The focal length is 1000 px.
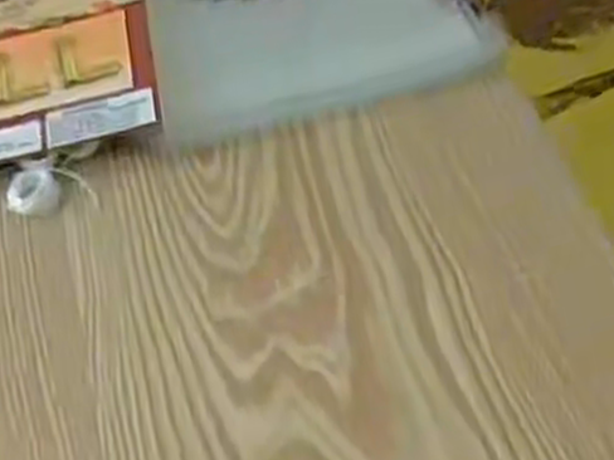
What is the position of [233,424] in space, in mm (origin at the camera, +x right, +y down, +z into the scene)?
(-31, 81, 415)

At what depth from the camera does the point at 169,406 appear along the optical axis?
42.3cm

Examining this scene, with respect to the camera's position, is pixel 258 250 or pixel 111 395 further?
pixel 258 250

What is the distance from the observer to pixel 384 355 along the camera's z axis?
434 millimetres

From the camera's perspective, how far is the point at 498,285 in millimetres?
458

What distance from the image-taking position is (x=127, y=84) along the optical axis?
54.2cm

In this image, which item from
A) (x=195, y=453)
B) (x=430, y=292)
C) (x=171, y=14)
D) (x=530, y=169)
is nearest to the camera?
(x=195, y=453)

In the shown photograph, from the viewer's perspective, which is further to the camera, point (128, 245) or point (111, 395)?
point (128, 245)

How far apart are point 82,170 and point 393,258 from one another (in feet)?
0.558

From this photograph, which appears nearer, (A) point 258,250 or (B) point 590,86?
(A) point 258,250

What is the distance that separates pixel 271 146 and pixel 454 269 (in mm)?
124

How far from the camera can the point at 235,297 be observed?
1.507 ft

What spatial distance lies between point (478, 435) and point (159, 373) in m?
0.139

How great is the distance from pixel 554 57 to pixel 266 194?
19.6cm

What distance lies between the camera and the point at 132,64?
0.551 meters

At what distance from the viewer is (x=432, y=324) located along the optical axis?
0.444 meters

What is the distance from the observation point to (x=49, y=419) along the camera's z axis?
42.2cm

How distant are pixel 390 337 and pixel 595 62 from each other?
227 millimetres

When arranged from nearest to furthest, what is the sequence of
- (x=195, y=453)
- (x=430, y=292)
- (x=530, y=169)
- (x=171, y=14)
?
1. (x=195, y=453)
2. (x=430, y=292)
3. (x=530, y=169)
4. (x=171, y=14)

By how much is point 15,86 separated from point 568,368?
33.0cm

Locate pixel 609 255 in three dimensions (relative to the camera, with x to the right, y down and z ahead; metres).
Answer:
(0.140, 0.012, 0.465)

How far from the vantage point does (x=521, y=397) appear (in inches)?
16.39

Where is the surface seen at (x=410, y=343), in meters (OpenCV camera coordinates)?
(0.045, 0.050, 0.438)
